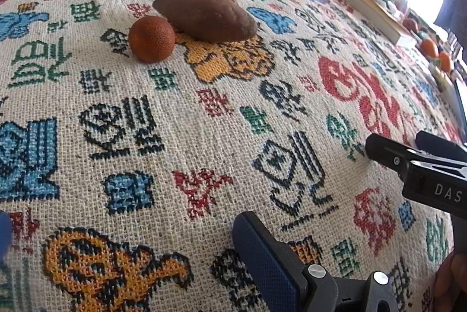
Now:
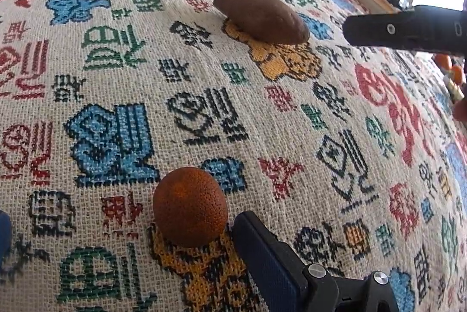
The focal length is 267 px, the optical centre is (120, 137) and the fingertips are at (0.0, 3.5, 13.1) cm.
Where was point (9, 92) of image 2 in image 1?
out of view
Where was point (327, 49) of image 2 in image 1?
[284, 44]
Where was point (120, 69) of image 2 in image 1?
[41, 84]
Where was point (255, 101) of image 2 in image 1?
[181, 107]
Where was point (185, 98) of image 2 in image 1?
[99, 110]
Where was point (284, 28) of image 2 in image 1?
[224, 25]
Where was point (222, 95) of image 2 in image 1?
[141, 104]
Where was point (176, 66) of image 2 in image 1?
[97, 77]
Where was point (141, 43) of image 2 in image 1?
[67, 56]
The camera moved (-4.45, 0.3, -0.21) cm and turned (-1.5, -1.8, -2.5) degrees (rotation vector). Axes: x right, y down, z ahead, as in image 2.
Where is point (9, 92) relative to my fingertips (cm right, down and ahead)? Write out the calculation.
In image 1: out of view, so can't triangulate
Depth by eye ~ 15.9 cm
Right of the camera ~ -7.1 cm
Down from the camera ~ -2.9 cm
From the fingertips = (right, down, depth) - fingertips = (-7.1, -2.9, 15.9) - (0.0, 3.5, 13.1) = (-7.1, -6.4, 2.8) cm
Would the fingertips close on that exact spot? no
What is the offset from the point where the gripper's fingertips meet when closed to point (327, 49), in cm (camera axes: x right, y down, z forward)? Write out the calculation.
In image 1: (284, 44)
Lens distortion: too large to triangulate
Depth by eye ~ 19.1 cm
Right of the camera ~ 20.1 cm
Down from the camera ~ -8.5 cm
From the fingertips = (right, down, depth) - fingertips = (20.1, -8.5, 19.1) - (0.0, 3.5, 13.1) = (20.1, -12.0, 6.0) cm
Would the fingertips close on that exact spot? no
